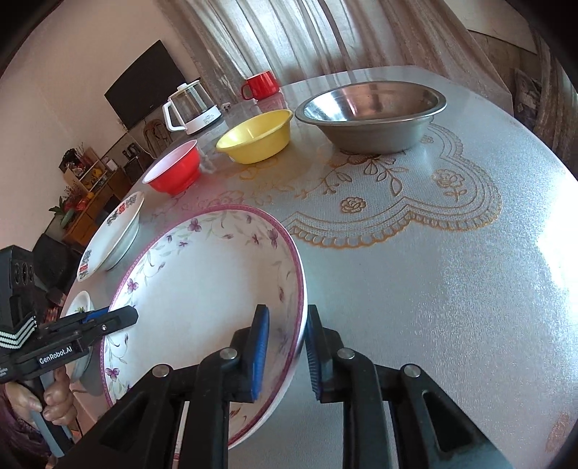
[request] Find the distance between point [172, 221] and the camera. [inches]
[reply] ~11.0 inches
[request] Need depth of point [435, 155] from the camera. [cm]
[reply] ~17.3 centimetres
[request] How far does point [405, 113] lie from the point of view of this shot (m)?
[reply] ~0.195 metres
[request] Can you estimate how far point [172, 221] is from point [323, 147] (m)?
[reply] ~0.224 metres
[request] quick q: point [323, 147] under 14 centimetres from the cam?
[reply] no
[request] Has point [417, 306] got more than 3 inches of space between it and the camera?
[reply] yes
